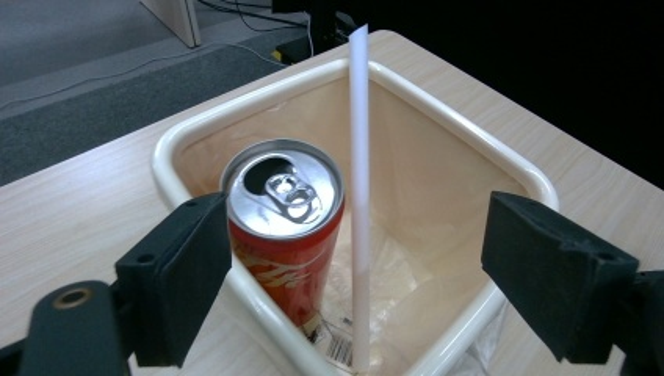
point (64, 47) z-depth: 1501 mm
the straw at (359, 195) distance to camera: 221 mm
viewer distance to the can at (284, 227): 139 mm
